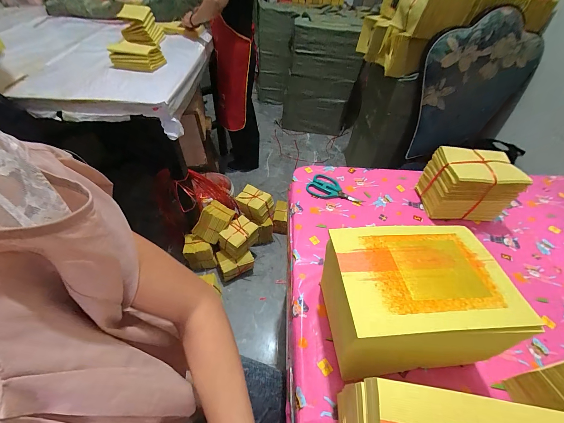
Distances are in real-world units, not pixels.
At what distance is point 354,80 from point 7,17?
1950 mm

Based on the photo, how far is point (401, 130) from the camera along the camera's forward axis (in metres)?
1.278

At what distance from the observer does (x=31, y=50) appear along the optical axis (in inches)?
48.94

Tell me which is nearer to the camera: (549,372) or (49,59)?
(549,372)

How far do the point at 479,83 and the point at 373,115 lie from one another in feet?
1.640

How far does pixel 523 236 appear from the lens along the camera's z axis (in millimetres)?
605

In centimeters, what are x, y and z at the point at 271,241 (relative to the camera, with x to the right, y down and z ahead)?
(-6.1, 17.4, 147.2)

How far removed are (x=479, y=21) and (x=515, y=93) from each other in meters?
0.420

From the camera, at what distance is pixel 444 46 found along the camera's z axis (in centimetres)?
93.4

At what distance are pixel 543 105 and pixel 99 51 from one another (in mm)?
2046

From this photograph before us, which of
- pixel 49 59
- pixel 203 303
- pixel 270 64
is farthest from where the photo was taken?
pixel 270 64

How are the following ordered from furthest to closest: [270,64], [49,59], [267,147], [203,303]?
[270,64], [267,147], [49,59], [203,303]

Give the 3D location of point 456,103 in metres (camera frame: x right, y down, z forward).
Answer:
(0.734, -0.455, 1.076)

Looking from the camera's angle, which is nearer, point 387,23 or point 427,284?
point 427,284

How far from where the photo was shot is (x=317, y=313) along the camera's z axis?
0.466 m

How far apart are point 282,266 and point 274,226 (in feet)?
0.767

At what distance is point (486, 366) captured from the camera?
416mm

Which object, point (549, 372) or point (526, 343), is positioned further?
point (526, 343)

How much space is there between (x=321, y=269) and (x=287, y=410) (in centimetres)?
24.1

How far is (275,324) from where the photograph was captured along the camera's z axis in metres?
1.173

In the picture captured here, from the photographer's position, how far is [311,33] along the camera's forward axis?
5.802ft

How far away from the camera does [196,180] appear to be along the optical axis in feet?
4.014

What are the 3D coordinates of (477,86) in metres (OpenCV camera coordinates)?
(0.787, -0.502, 1.027)
